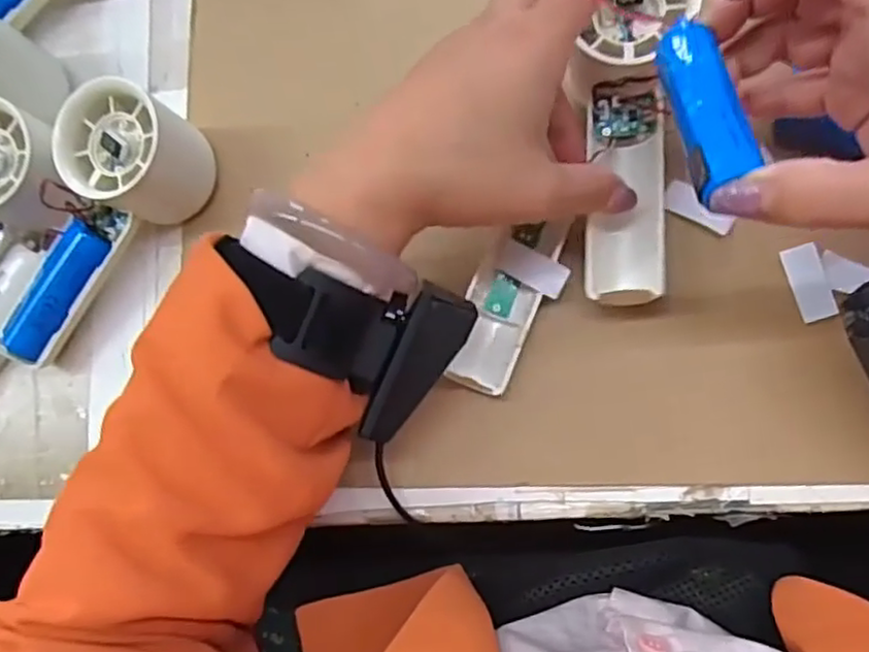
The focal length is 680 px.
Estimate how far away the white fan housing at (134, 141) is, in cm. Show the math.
Edge pixels: (59, 110), (208, 202)
Physical size ≈ 8.8 cm
Size in pixels = sqrt((208 - 59)^2 + (202 - 110)^2) = 175 px
Depth = focal length * physical size / size in pixels = 680 * 8.8 / 175 = 34.2 cm
